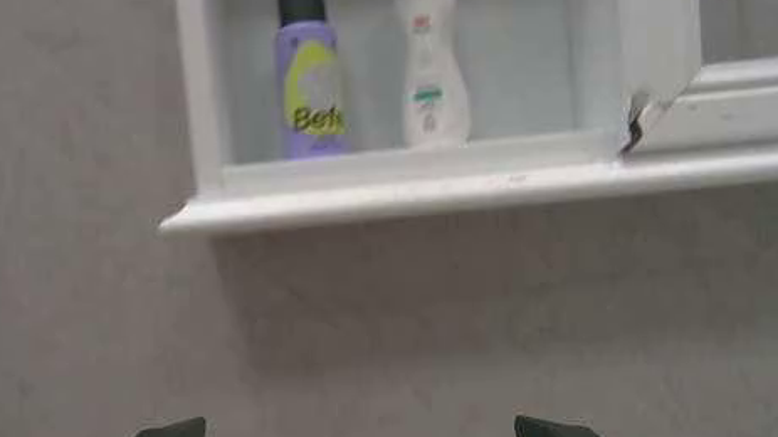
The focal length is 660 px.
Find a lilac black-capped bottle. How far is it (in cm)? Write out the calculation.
Position in the image: (308, 59)
Opposite edges: (278, 73), (338, 67)
Span in the image = √((338 − 278)² + (73 − 67)²) = 60 px
Real span ≈ 4.1 cm
Distance = focal length × real span ÷ span in the image = 660 × 4.1 ÷ 60 = 45.1 cm
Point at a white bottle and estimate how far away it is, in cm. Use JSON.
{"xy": [437, 100], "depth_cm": 44.8}
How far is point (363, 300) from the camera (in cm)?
52.8
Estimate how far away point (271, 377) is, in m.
0.538
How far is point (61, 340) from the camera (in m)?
0.545
